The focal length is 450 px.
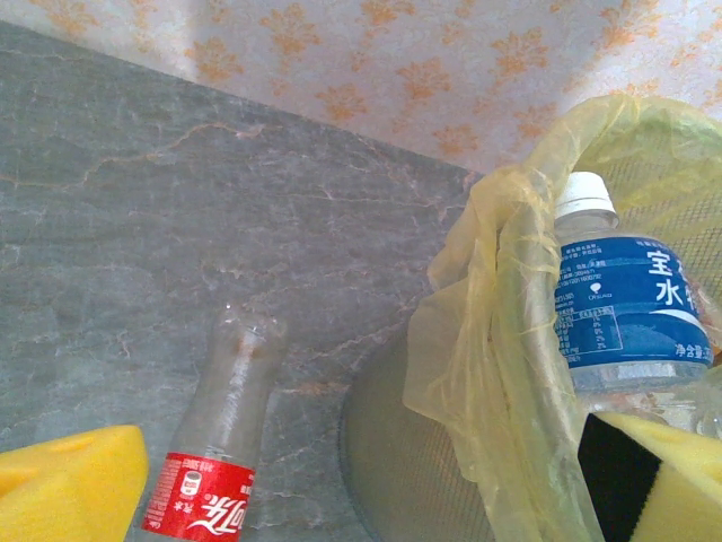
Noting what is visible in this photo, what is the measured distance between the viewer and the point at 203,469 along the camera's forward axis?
27.8 cm

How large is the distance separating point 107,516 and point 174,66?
19.46 inches

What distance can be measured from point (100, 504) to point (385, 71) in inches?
18.14

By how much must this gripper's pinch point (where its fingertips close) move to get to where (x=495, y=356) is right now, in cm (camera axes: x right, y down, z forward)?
(4.7, -0.6, 6.0)

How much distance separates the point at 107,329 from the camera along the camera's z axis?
0.352 m

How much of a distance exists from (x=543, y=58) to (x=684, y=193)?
24.5 cm

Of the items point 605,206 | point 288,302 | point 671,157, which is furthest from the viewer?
point 288,302

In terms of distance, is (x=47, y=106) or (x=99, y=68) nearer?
(x=47, y=106)

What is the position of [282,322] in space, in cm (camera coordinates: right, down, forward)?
(-6.6, 4.5, 40.1)

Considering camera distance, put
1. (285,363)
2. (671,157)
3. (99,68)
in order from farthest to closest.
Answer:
(99,68)
(285,363)
(671,157)

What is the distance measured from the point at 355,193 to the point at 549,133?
1.063 ft

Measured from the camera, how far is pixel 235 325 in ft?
1.151

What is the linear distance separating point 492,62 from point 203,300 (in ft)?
1.186

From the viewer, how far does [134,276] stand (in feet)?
1.235

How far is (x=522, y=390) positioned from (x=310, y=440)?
0.866ft

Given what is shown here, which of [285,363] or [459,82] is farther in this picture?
[459,82]

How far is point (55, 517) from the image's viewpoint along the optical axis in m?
0.069

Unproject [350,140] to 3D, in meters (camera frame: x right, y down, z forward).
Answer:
(-0.006, -0.156, 0.526)

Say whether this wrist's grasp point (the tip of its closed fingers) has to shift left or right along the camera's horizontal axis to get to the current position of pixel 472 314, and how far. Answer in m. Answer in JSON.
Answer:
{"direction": "right", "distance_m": 0.042}

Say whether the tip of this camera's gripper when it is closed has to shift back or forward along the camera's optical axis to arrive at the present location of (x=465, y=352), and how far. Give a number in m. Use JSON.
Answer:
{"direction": "forward", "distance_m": 0.070}

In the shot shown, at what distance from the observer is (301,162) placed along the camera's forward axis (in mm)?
489

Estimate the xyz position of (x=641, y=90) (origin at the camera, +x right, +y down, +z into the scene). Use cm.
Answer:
(29.6, -18.7, 45.5)

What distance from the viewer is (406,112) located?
0.502 metres

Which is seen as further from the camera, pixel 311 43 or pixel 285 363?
pixel 311 43

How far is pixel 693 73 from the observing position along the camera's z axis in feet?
1.424

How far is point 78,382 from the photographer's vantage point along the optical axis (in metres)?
0.330

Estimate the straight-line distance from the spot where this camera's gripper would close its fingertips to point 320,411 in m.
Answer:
0.300
